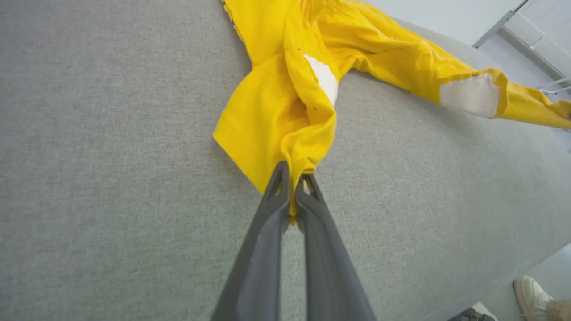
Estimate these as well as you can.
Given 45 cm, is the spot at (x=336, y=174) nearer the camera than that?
yes

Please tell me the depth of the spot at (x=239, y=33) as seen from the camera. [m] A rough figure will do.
The spot at (x=239, y=33) sits about 0.22 m away.

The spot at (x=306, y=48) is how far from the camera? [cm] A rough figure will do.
The camera is 18 cm from the spot at (x=306, y=48).

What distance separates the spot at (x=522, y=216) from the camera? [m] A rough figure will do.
The camera is 0.29 m from the spot at (x=522, y=216).

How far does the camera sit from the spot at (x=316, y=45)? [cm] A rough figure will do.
Its depth is about 21 cm.

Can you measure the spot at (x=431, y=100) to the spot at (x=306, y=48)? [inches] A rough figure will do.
They're about 8 in apart.

